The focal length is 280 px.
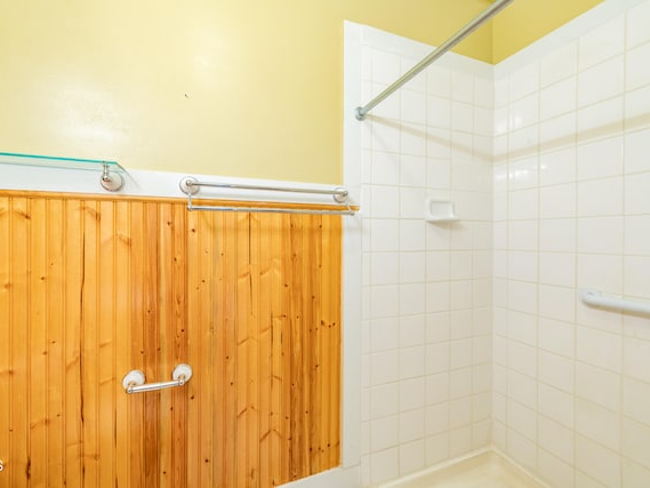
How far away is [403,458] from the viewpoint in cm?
126

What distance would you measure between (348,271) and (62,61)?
1178mm

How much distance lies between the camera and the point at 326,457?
3.78 ft

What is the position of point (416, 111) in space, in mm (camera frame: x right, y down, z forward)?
(423, -613, 1272)

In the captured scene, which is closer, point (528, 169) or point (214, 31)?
point (214, 31)

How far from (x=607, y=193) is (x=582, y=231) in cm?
16

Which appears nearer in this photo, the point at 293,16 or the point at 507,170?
the point at 293,16

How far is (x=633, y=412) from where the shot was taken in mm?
964

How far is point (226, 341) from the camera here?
3.37 ft

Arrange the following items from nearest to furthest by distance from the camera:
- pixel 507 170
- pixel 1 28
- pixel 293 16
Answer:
1. pixel 1 28
2. pixel 293 16
3. pixel 507 170

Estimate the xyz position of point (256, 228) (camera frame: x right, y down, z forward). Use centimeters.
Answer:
(-26, -6, 106)

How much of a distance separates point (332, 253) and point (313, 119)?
21.9 inches

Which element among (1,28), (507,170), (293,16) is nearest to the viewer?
(1,28)

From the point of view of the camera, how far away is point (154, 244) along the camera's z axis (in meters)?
0.95

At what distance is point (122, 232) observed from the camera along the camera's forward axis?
0.92m

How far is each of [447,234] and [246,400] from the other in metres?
1.13

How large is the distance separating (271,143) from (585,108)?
49.5 inches

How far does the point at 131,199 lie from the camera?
3.04 ft

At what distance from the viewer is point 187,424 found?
3.25 feet

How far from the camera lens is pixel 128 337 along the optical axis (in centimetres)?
94

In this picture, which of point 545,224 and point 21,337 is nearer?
point 21,337

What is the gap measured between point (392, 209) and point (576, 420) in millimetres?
1148

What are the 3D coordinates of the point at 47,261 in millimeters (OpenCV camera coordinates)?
(-844, 52, 865)
